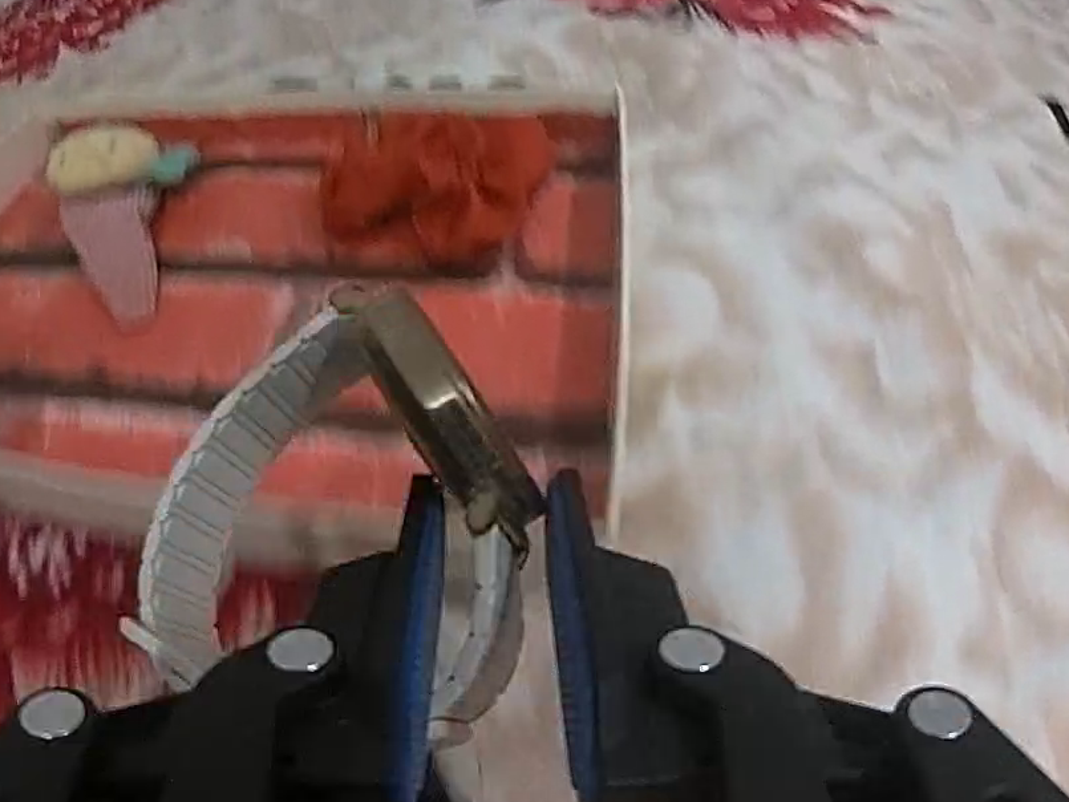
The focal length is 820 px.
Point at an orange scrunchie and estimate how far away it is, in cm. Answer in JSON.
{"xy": [454, 185], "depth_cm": 32.0}
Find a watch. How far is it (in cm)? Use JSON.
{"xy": [365, 335], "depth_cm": 12.4}
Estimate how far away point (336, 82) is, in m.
0.46
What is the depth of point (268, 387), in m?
0.13
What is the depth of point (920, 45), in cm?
46.0
